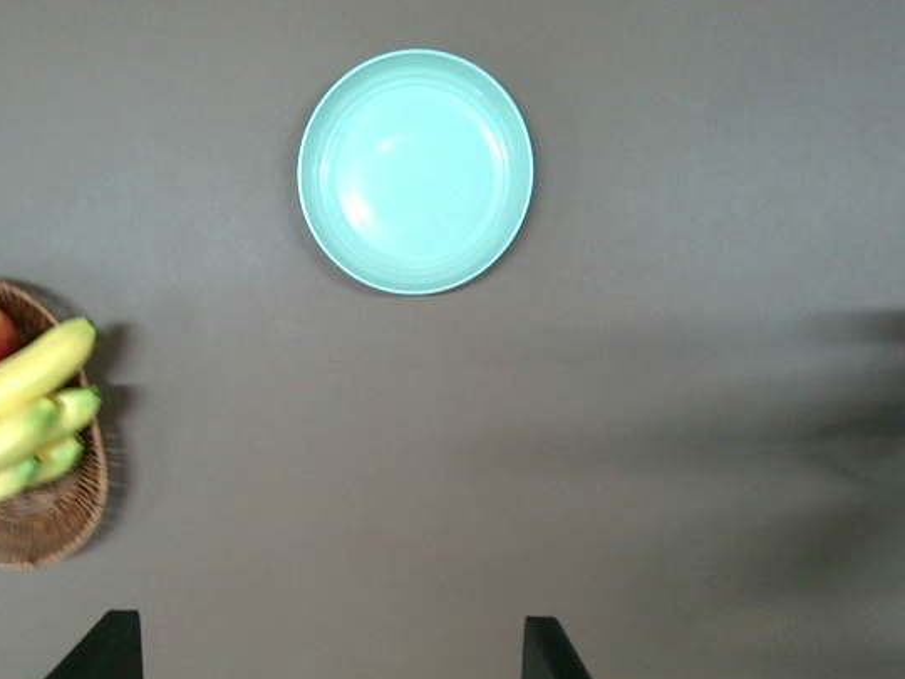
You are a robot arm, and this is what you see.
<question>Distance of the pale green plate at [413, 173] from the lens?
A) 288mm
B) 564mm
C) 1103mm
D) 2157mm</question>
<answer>B)</answer>
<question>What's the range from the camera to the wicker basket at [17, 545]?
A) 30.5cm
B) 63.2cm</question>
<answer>B)</answer>
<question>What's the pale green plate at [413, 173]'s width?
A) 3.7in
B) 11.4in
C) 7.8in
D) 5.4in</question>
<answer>C)</answer>
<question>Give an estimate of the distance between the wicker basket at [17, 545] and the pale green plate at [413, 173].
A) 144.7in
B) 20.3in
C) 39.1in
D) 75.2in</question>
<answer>B)</answer>
